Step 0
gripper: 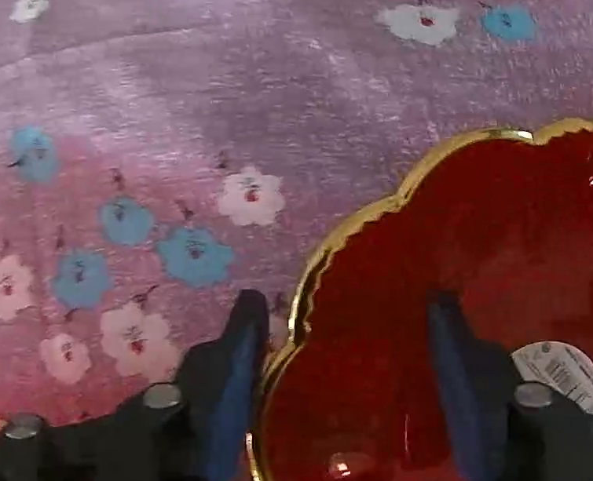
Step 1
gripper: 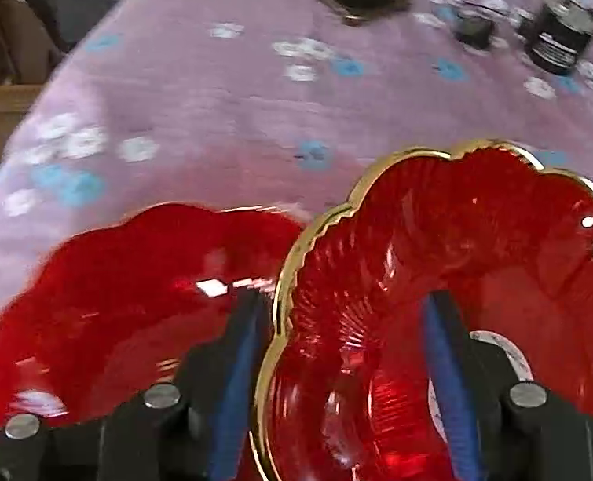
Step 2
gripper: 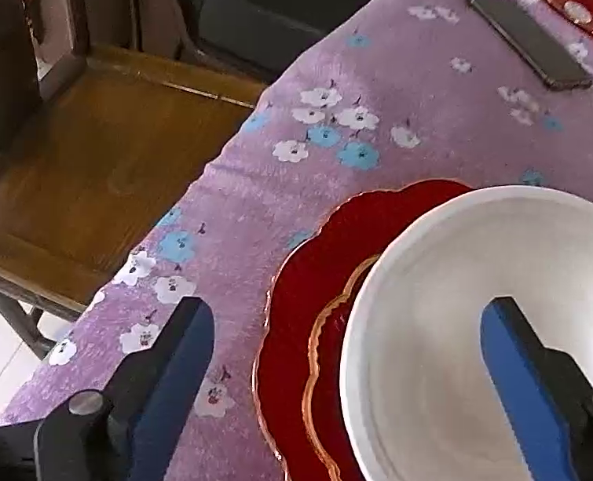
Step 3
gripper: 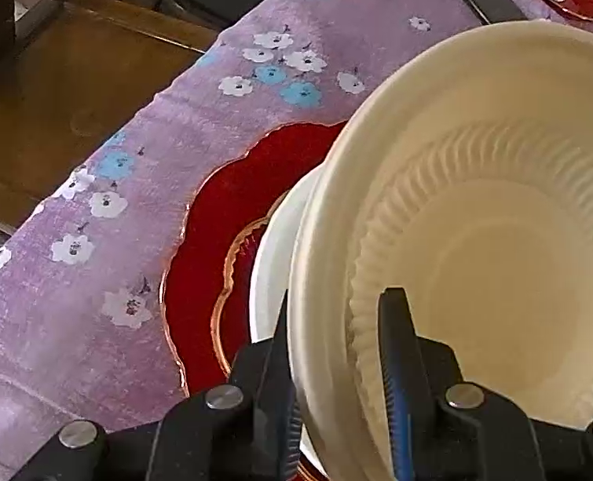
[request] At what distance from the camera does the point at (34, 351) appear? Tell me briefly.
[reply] Estimated at 19cm.
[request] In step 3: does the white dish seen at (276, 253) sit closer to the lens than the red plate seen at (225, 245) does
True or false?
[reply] True
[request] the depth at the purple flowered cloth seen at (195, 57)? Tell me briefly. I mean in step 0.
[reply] Somewhere near 16cm.
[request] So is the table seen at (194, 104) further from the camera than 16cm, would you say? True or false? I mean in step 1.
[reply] True
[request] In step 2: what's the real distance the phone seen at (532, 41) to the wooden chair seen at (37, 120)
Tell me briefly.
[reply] roughly 66cm
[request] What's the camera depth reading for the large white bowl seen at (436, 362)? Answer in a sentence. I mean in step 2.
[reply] That's 17cm.
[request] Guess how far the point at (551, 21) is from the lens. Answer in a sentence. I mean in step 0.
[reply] Its depth is about 15cm.
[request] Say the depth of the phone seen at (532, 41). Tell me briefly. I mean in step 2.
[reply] 43cm.
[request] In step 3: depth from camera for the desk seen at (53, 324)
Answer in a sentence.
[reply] The desk seen at (53, 324) sits about 19cm away.
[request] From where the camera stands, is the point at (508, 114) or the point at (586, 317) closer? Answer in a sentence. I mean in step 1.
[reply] It's the point at (586, 317).
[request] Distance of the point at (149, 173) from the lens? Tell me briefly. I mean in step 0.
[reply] Estimated at 15cm.
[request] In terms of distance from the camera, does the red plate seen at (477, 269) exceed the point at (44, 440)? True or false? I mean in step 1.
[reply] True
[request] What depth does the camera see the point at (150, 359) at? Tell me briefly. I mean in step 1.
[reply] Approximately 21cm.
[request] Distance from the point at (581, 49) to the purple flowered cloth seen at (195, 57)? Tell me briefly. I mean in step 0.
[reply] Roughly 14cm in a straight line.
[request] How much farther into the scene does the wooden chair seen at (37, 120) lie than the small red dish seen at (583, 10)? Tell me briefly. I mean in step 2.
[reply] By about 10cm.
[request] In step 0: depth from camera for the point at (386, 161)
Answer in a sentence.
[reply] That's 14cm.
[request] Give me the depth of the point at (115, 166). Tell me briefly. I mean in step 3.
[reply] 24cm from the camera.
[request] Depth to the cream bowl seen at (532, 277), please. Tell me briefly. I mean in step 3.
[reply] Roughly 14cm from the viewpoint.
